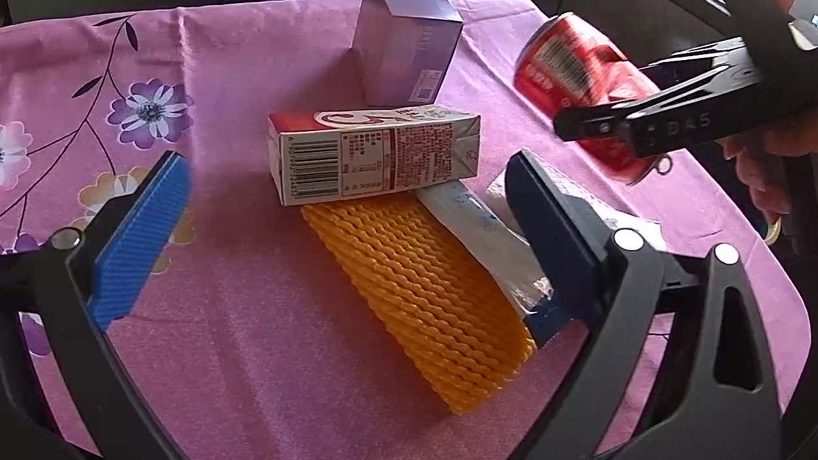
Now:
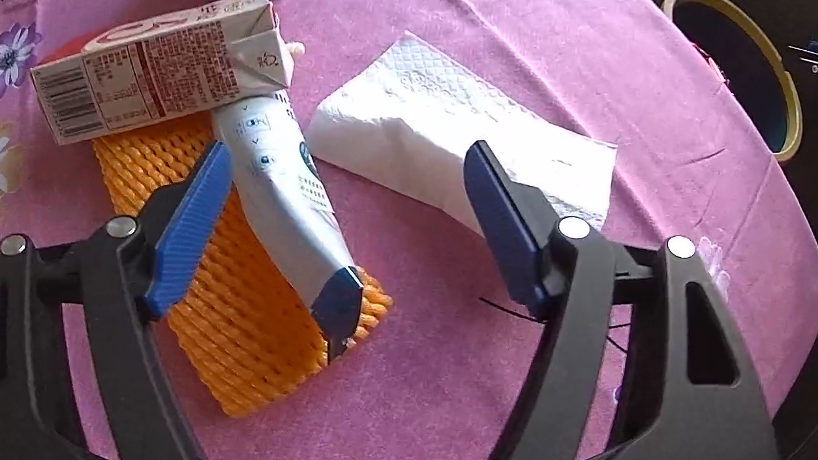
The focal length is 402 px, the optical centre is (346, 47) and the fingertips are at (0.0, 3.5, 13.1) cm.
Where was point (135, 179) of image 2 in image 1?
[370, 236]
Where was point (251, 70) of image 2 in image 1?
[460, 161]
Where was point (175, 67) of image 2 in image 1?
[415, 152]
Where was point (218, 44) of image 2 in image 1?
[447, 139]
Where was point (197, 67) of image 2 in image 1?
[431, 154]
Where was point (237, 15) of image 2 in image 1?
[460, 120]
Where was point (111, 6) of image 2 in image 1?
[267, 90]
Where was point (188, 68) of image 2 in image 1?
[424, 154]
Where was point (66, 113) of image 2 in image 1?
[306, 178]
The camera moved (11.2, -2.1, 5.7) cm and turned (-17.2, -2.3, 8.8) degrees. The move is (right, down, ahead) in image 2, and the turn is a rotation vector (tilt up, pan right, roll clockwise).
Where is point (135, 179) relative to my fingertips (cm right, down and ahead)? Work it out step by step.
Same point in image 1: (370, 236)
Lens distortion: too large to triangulate
Depth: about 13.8 cm
Right of the camera: about -8.4 cm
Down from the camera: about 5.2 cm
From the fingertips = (right, down, depth) - fingertips = (-8.4, 5.2, 13.8) - (0.0, 3.5, 13.1) = (-8.4, 1.7, 0.7) cm
Between the fingers? no
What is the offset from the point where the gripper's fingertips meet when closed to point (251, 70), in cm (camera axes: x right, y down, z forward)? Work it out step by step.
Same point in image 1: (460, 161)
Lens distortion: small
Corrected for the turn = (460, 161) rotated by (17.2, 2.3, -8.8) degrees = (480, 19)
Parallax in x = 480 - 251 = 229 px
Pixels from centre = 480 - 346 = 134 px
Depth = (focal length * move right - pixels from centre * move ahead) / parallax = (402 * 11.2 - 134 * 5.7) / 229 = (4502.4 - 763.8) / 229 = 3738.6 / 229 = 16.3 cm
Right of the camera = (x - centre x) * depth / focal length = (251 - 346) * 16.3 / 402 = -3.9 cm
Down from the camera = (y - centre y) * depth / focal length = (70 - 47) * 16.3 / 402 = 0.9 cm
From the fingertips = (right, down, depth) - fingertips = (-3.9, 0.9, 16.3) - (0.0, 3.5, 13.1) = (-3.9, -2.6, 3.2) cm
Between the fingers? no
